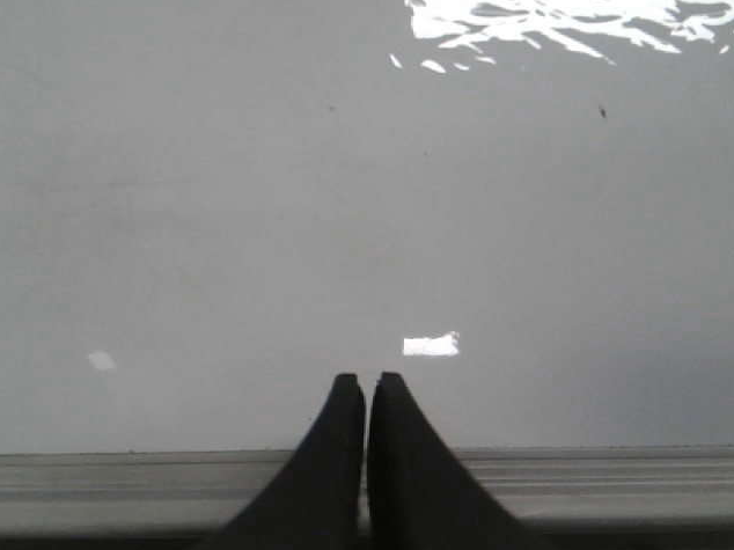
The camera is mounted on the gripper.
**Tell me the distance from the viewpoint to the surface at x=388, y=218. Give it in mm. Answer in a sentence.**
The estimated depth of the surface at x=388, y=218 from the camera is 158 mm.

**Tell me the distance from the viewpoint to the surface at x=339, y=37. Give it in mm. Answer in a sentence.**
The estimated depth of the surface at x=339, y=37 from the camera is 161 mm.

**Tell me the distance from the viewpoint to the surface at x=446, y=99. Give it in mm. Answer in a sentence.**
The estimated depth of the surface at x=446, y=99 from the camera is 160 mm.

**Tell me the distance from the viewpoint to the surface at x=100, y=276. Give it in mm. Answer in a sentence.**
The estimated depth of the surface at x=100, y=276 from the camera is 160 mm.

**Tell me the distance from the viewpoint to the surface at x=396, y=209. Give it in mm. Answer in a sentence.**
The estimated depth of the surface at x=396, y=209 from the camera is 158 mm.

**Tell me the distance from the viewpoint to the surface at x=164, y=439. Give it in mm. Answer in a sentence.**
The estimated depth of the surface at x=164, y=439 from the camera is 151 mm.

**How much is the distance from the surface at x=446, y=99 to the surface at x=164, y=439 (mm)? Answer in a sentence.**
The surface at x=446, y=99 and the surface at x=164, y=439 sit about 119 mm from each other.

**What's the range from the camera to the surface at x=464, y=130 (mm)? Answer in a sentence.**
The distance from the camera to the surface at x=464, y=130 is 160 mm.

